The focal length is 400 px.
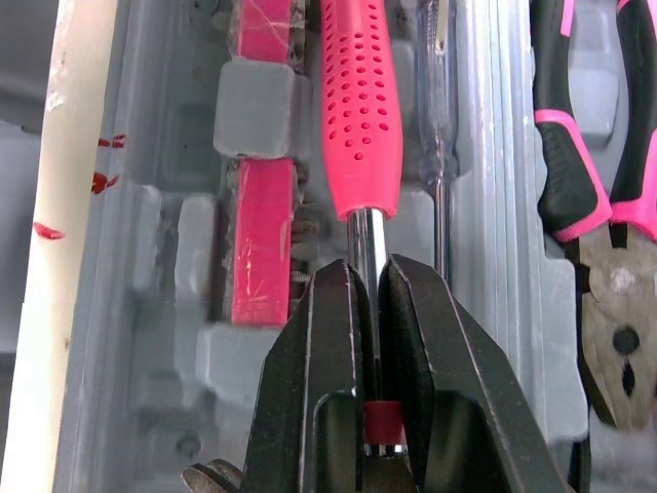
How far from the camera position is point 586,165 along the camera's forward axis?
12.6 cm

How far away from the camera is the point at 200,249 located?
0.383 ft

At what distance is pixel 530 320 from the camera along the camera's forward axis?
0.12 m

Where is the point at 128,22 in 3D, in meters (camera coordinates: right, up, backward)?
(-0.060, 0.068, -0.121)

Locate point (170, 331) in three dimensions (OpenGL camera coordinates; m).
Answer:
(-0.045, -0.025, -0.116)

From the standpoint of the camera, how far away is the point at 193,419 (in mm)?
116

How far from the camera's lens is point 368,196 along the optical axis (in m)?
0.10

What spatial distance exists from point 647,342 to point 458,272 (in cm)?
6.5

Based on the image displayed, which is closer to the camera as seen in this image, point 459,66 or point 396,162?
point 396,162

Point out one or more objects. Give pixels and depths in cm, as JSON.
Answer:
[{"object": "hammer", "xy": [359, 104], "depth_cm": 10.7}]

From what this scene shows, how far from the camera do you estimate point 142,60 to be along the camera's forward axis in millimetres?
122

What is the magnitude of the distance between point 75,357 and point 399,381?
0.288 ft

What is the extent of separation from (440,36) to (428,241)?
0.07 m

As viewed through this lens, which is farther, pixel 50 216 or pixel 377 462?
pixel 50 216

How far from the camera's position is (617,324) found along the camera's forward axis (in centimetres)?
12.3

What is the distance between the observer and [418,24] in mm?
132

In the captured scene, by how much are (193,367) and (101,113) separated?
3.47 inches

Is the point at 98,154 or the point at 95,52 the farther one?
the point at 95,52
